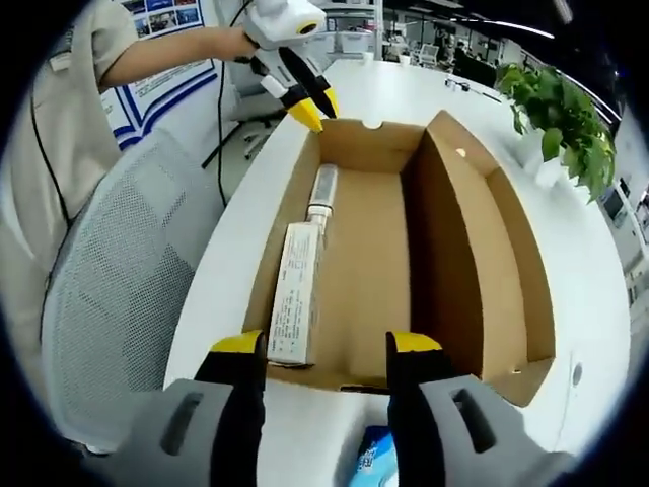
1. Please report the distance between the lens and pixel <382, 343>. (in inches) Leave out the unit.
7.1
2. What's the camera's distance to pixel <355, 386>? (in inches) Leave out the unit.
4.0
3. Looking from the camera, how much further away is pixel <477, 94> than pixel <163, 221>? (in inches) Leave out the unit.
17.7
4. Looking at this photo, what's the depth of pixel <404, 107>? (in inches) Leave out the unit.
19.0
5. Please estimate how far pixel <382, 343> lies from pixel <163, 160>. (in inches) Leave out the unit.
13.3
